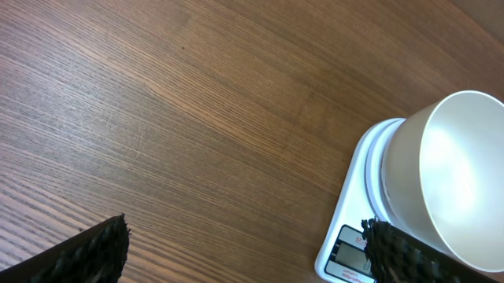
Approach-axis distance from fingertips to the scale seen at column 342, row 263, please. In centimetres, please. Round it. 12
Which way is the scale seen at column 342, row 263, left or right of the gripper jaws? right
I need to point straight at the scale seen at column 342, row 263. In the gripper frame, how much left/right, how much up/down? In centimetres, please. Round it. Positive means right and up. (10, -16)
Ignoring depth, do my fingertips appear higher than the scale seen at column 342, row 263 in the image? yes
